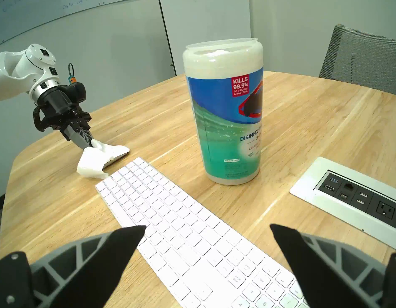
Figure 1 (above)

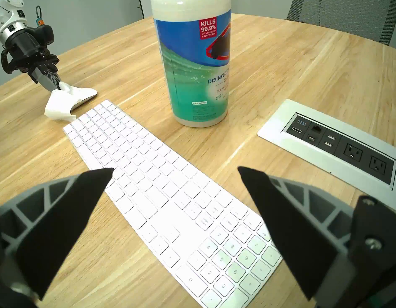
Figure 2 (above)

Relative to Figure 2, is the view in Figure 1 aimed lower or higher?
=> higher
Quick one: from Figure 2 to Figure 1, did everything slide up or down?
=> down
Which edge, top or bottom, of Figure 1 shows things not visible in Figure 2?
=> top
